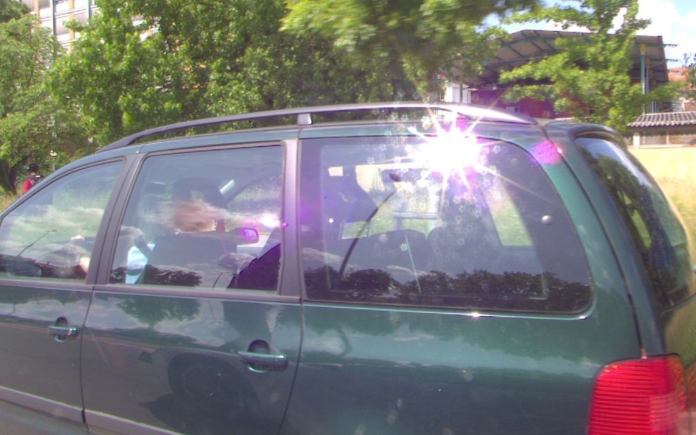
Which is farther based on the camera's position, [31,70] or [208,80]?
[31,70]

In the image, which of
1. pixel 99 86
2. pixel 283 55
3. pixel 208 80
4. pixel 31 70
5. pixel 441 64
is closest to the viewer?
pixel 441 64

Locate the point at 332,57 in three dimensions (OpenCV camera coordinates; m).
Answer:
(-0.45, -4.31, 16.56)

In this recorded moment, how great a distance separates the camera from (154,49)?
16033 mm

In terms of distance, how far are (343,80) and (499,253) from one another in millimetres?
14007

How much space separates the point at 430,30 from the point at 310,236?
248cm

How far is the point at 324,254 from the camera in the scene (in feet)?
10.6

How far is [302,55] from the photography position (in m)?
16.8

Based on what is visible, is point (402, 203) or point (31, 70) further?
point (31, 70)

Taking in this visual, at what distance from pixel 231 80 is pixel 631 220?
56.5ft

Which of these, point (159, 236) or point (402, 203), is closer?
point (402, 203)

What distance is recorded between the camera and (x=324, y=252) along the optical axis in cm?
325

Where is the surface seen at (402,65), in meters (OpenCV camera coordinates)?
(0.45, -1.23, 4.94)

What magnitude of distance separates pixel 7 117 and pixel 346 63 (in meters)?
18.8

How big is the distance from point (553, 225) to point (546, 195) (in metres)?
0.09

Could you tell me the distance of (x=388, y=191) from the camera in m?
2.14

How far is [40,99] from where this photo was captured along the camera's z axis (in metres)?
24.7

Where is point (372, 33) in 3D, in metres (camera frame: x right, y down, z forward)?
(0.21, -1.50, 4.98)

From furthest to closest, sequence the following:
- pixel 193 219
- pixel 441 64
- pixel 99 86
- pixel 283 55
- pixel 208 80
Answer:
pixel 208 80 > pixel 283 55 > pixel 99 86 > pixel 441 64 > pixel 193 219

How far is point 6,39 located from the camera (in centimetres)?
2432

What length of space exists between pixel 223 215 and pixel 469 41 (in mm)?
3030

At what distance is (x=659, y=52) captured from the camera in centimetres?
3951

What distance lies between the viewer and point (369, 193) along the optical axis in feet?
6.91
